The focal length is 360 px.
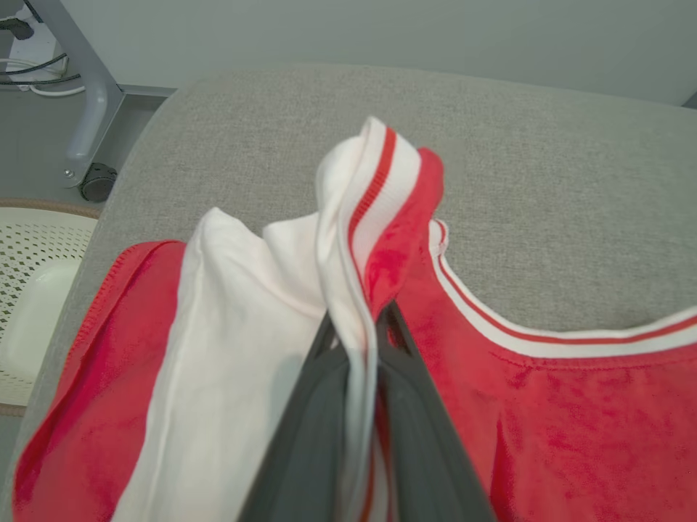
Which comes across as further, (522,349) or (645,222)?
(645,222)

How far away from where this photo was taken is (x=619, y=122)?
9.01 inches

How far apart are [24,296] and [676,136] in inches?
31.39

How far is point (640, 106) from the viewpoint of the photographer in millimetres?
239

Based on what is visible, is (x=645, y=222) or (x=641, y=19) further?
(x=641, y=19)

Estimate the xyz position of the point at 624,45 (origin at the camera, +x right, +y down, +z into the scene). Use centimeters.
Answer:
(36.1, -28.5, 44.0)

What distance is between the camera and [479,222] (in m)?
0.19

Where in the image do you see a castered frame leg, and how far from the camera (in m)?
(97,182), 0.601 m

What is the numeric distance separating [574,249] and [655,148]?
10.8 centimetres

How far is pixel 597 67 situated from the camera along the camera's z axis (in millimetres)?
473

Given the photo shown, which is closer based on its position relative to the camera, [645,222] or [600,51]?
[645,222]

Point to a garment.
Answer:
(372,211)

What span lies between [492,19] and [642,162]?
13.23 inches

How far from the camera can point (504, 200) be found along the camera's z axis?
7.83 inches

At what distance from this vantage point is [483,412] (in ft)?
0.43

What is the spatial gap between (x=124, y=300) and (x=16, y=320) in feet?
1.73

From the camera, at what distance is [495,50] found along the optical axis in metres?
0.48

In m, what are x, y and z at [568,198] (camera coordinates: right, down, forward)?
(0.127, -0.037, 0.198)

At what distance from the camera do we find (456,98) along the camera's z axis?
24.5 centimetres
